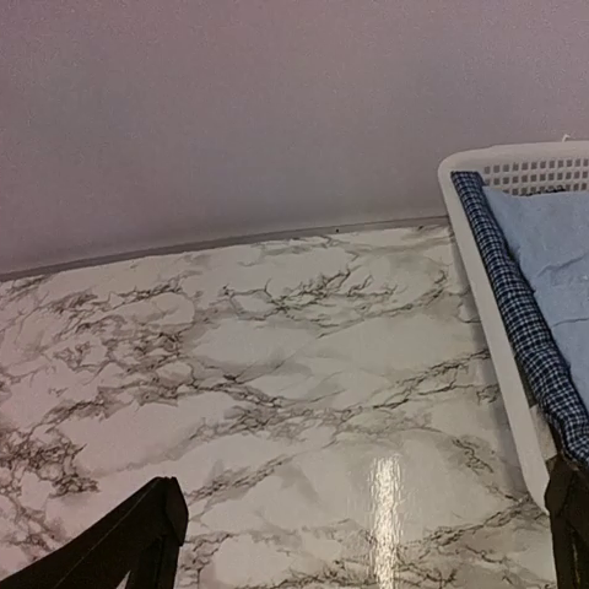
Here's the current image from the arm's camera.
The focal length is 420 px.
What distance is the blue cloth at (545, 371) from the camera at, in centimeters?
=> Roughly 24.8 centimeters
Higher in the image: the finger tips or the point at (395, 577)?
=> The finger tips
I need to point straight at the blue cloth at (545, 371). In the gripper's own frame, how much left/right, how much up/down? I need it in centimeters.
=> Right: 12.2 centimeters, then down: 6.7 centimeters
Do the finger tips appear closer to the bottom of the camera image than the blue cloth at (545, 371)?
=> Yes
